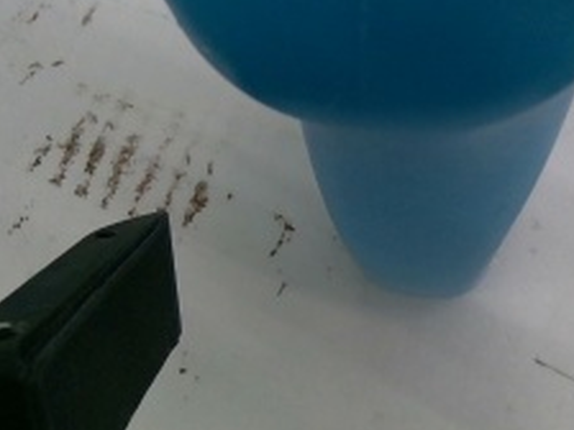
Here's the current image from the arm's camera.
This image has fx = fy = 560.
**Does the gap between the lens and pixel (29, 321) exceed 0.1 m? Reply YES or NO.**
NO.

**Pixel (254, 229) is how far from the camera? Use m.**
0.20 m.

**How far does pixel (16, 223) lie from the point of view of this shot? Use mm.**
220 mm.

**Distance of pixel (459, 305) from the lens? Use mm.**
171 mm.

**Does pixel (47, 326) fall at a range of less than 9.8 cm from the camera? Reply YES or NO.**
YES.

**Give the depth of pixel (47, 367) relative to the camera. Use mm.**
66 mm.

